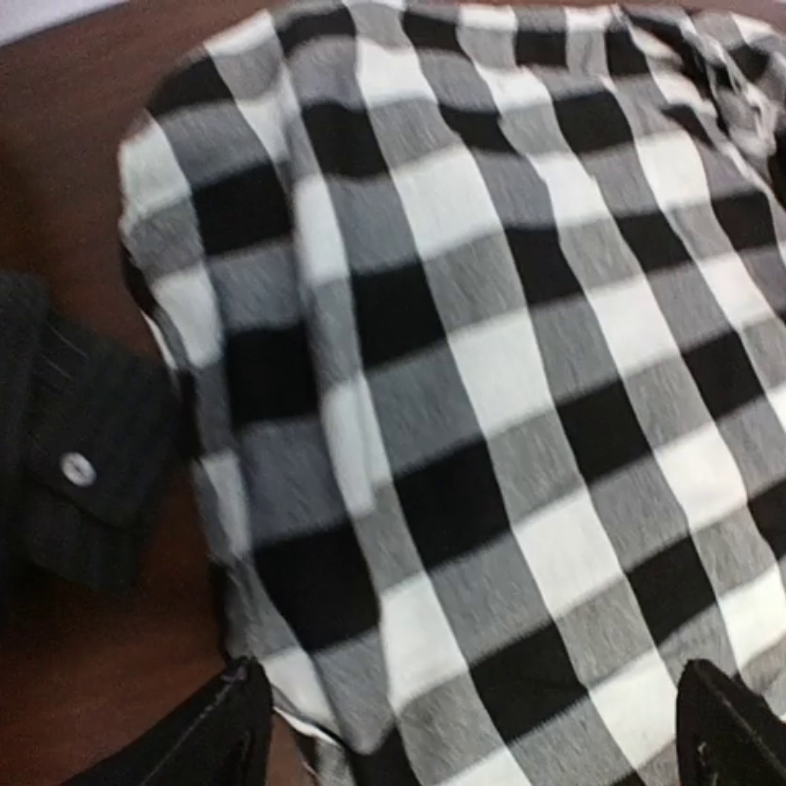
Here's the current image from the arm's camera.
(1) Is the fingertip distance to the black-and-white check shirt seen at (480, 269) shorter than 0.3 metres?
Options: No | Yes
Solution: Yes
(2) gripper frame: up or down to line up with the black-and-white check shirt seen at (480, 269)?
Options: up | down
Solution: up
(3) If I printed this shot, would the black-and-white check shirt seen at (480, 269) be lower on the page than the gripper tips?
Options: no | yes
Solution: no
